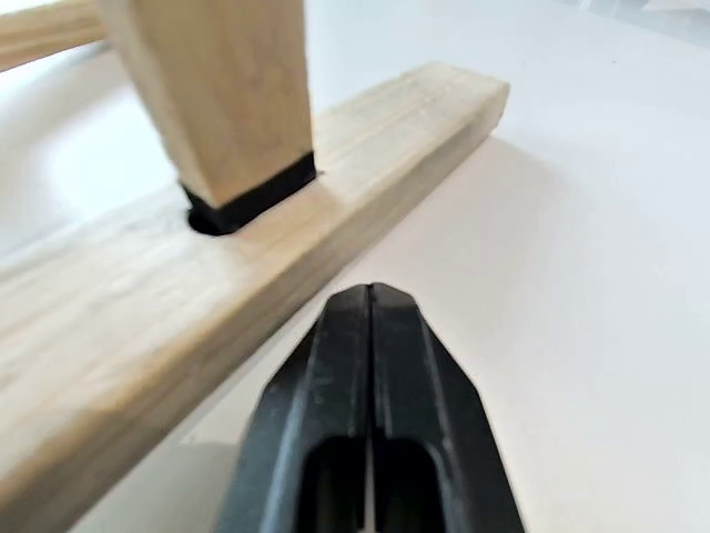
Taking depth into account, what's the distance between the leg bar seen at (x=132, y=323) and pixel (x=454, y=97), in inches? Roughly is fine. About 5 inches.
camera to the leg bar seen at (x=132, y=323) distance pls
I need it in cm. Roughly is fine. The depth is 7 centimeters.
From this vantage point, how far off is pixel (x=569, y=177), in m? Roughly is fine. 0.13 meters, roughly.
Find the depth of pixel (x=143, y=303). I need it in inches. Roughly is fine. About 3 inches.
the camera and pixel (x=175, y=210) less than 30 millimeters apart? No
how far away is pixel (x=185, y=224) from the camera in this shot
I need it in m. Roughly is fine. I'd estimate 0.08 meters.
